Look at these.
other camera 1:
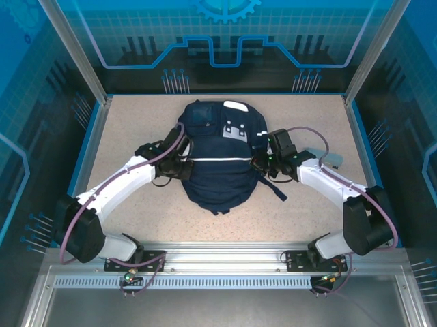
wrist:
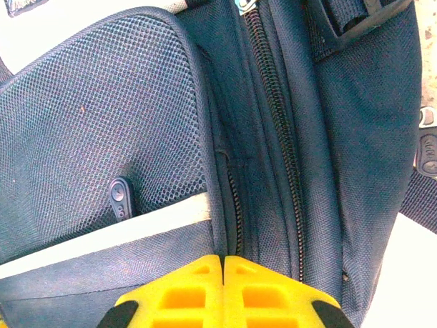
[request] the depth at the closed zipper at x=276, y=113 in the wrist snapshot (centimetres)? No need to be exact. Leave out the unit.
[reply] 13
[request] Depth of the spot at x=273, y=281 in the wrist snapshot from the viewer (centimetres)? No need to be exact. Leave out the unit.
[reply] 7
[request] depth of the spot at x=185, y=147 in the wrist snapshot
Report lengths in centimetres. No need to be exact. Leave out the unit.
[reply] 11
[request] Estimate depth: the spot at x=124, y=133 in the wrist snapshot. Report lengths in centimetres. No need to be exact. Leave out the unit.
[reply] 12
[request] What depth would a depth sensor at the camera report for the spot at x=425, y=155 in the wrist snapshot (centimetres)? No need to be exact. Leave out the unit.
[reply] 13
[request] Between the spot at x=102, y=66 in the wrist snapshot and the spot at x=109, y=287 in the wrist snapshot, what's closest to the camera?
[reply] spot at x=102, y=66 in the wrist snapshot
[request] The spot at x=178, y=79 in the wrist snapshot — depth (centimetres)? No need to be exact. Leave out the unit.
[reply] 11
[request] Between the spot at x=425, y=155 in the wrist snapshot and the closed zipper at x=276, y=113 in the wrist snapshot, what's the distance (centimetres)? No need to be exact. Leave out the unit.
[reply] 8
